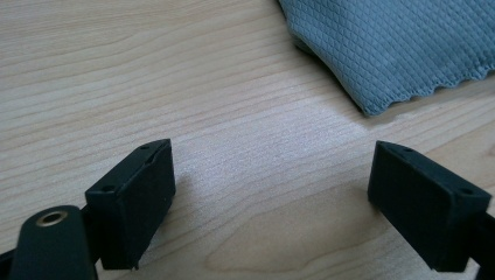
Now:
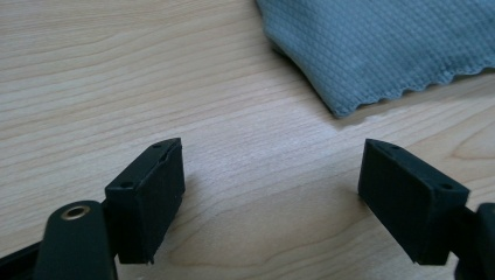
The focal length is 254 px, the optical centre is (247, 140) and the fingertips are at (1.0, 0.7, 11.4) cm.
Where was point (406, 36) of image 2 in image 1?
[440, 31]
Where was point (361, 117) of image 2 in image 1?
[392, 115]
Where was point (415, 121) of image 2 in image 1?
[448, 119]
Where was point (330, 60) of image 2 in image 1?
[361, 57]
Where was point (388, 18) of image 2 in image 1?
[420, 12]
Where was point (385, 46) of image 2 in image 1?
[418, 41]
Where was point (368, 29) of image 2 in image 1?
[400, 24]
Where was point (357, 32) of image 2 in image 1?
[389, 28]
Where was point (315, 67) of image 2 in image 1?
[345, 64]
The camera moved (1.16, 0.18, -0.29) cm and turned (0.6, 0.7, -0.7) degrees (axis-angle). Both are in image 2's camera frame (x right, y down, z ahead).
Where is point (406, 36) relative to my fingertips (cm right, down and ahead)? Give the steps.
Match in image 1: (440, 31)
Lens distortion: small
Corrected for the turn = (440, 31) rotated by (-0.6, -0.7, 0.7) degrees = (436, 37)
Shift in x = 436 − 406 = 30 px
Pixels from centre = 436 − 247 = 189 px
Depth = (focal length × move right − pixels from centre × move ahead) / shift = (254 × 1.16 − 189 × (-0.29)) / 30 = (294.64 − (-54.81)) / 30 = 349.45 / 30 = 11.6 cm
Right of the camera = (x − centre x) × depth / focal length = (406 − 247) × 11.6 / 254 = 7.3 cm
Down from the camera = (y − centre y) × depth / focal length = (36 − 140) × 11.6 / 254 = -4.7 cm
Offset = (right, down, depth) − fingertips = (7.3, -4.7, 11.6) − (1.0, 0.7, 11.4) = (6.3, -5.4, 0.2) cm
Between the fingers? no
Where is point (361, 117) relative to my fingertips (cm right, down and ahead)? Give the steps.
Match in image 1: (392, 115)
Lens distortion: small
Corrected for the turn = (392, 115) rotated by (-0.6, -0.7, 0.7) degrees = (388, 120)
Shift in x = 388 − 361 = 27 px
Pixels from centre = 388 − 247 = 141 px
Depth = (focal length × move right − pixels from centre × move ahead) / shift = (254 × 1.16 − 141 × (-0.29)) / 27 = (294.64 − (-40.89)) / 27 = 335.53 / 27 = 12.4 cm
Right of the camera = (x − centre x) × depth / focal length = (361 − 247) × 12.4 / 254 = 5.6 cm
Down from the camera = (y − centre y) × depth / focal length = (117 − 140) × 12.4 / 254 = -1.1 cm
Offset = (right, down, depth) − fingertips = (5.6, -1.1, 12.4) − (1.0, 0.7, 11.4) = (4.6, -1.8, 1.0) cm
Between the fingers? no
